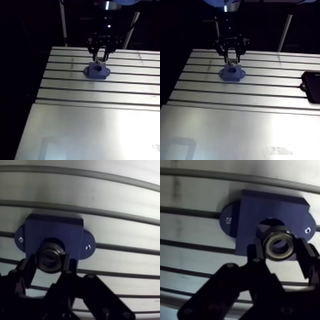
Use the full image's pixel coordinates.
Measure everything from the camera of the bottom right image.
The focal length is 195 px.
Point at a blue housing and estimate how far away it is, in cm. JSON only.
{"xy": [250, 216], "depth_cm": 20.8}
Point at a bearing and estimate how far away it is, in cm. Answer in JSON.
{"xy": [279, 245], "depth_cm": 18.7}
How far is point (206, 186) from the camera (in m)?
0.218
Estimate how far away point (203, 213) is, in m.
0.240
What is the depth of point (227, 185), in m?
0.218
